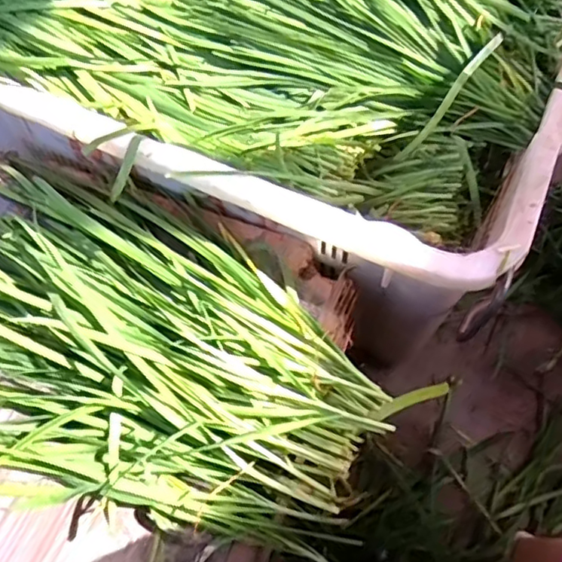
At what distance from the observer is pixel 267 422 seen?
447mm

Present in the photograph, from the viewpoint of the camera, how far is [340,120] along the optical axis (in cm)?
57.8

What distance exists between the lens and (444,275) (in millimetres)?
461

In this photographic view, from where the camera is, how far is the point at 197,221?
57.1 cm

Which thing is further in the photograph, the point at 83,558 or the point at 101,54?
the point at 101,54

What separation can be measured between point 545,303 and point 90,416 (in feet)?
2.04

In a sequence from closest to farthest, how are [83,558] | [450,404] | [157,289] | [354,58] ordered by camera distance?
[83,558] < [157,289] < [354,58] < [450,404]

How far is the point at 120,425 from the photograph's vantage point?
1.563 feet

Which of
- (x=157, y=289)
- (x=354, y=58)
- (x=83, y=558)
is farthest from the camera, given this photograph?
(x=354, y=58)

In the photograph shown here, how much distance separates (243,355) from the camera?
47.0cm

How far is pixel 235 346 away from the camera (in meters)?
0.48

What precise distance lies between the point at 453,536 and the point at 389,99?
1.666 ft

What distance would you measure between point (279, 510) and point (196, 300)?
177mm

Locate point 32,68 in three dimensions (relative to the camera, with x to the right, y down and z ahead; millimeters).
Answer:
(-239, -206, 562)

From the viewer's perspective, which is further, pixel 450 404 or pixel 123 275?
pixel 450 404

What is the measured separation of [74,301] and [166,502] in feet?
0.57

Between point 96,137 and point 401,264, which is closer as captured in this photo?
point 401,264

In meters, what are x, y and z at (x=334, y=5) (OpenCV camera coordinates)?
(0.055, -0.285, 0.583)

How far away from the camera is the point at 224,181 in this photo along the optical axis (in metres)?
0.50

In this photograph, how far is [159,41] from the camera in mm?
596

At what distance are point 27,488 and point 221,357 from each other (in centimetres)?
17.9

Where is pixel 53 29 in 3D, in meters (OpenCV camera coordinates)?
(-0.221, -0.246, 0.563)

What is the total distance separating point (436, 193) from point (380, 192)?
0.174ft
